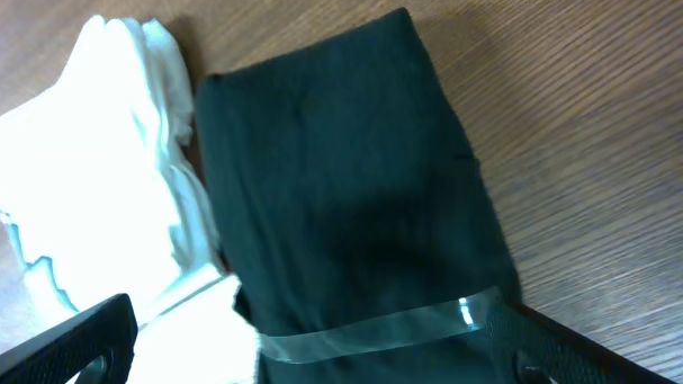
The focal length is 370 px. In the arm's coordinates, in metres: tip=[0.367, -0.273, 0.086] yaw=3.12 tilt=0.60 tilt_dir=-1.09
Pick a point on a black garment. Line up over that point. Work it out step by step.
Black garment: pixel (361, 237)
Spot straight below the gripper: (353, 285)
Gap right in the image ≈ 0.004 m
Gap up in the image ≈ 0.018 m
Image right, in the arm's axes = (cos(yaw), sin(yaw)) = (cos(3.12), sin(3.12)) = (-1.000, 0.022)
Image up, in the arm's axes = (-sin(yaw), cos(yaw)) = (-0.022, -1.000)
Move = gap right * image right + gap up * image up = 0.004 * (-1.000, 0.022) + 0.018 * (-0.022, -1.000) = (-0.004, -0.018) m
Target = tip + move = (0.367, -0.273) + (-0.004, -0.018) = (0.363, -0.291) m
Length of the move = sqrt((-0.004)^2 + (-0.018)^2) = 0.018 m
Lined up before the move (within 0.02 m)? 0.018 < 0.02, so yes
